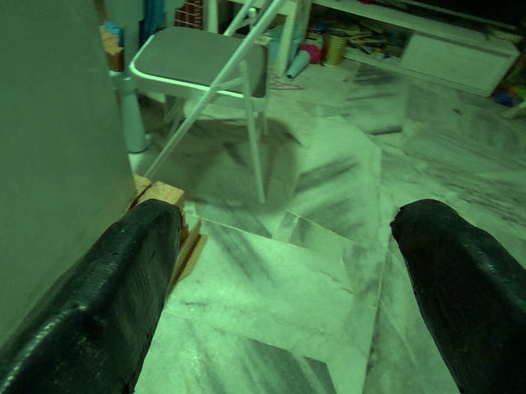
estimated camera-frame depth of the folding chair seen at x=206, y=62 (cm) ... 93.9
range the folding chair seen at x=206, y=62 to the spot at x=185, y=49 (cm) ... 9.6
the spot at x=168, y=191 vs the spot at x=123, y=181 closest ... spot at x=123, y=181
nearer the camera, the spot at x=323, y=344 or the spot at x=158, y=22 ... spot at x=323, y=344
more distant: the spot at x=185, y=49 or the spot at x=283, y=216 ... spot at x=283, y=216
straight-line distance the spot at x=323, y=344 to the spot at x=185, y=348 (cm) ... 35.0
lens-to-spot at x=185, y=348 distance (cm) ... 80.3
